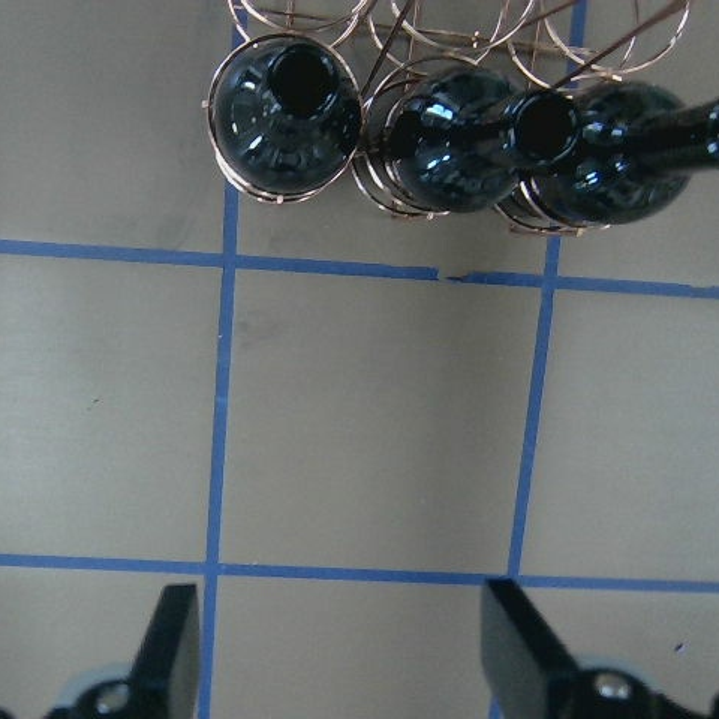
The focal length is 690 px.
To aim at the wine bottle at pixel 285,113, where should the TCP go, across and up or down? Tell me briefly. About 1.3 centimeters to the left and 13.7 centimeters up.
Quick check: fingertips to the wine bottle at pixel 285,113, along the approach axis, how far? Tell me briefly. 9.5 centimeters along the approach axis.
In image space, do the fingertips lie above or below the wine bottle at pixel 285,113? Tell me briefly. The fingertips appear below the wine bottle at pixel 285,113 in the shot.
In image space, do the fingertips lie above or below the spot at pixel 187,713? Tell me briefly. In the 2D image, the fingertips are above the spot at pixel 187,713.
